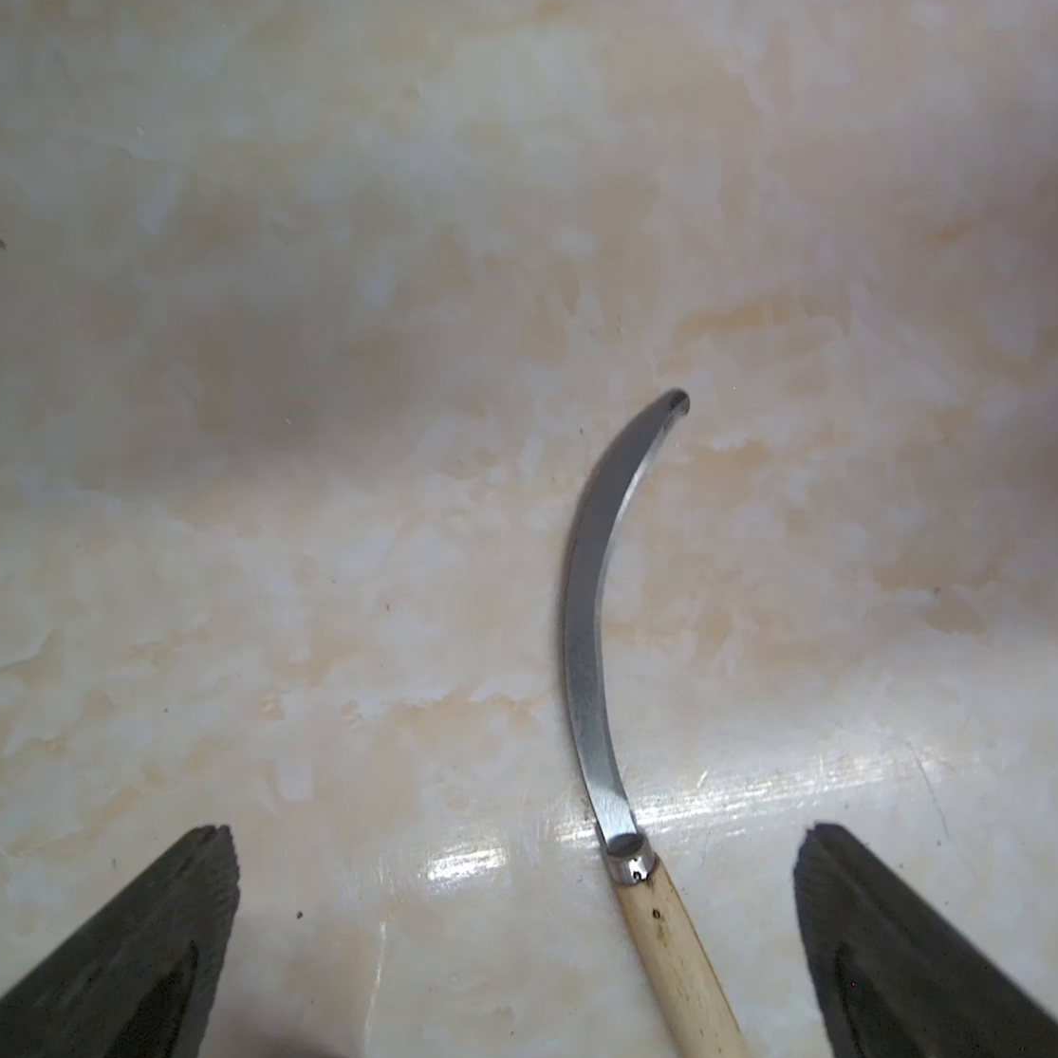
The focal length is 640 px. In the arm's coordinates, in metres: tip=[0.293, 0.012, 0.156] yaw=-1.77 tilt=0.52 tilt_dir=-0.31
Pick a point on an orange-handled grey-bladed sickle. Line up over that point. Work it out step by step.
Orange-handled grey-bladed sickle: pixel (700, 1018)
Spot straight below the gripper: (484, 668)
Offset right in the image: about 0.074 m
Offset up in the image: about -0.109 m
Image right, in the arm's axes = (cos(yaw), sin(yaw)) = (cos(-1.77), sin(-1.77)) = (-0.198, -0.980)
Image up, in the arm's axes = (-sin(yaw), cos(yaw)) = (0.980, -0.198)
Move = offset right * image right + offset up * image up = 0.074 * (-0.198, -0.980) + (-0.109) * (0.980, -0.198) = (-0.121, -0.051) m
New position = tip + move = (0.293, 0.012) + (-0.121, -0.051) = (0.172, -0.039) m
Distance to move = sqrt((-0.121)^2 + (-0.051)^2) = 0.131 m
Lined up before moving (within 0.02 m)? 0.131 >= 0.02, so no
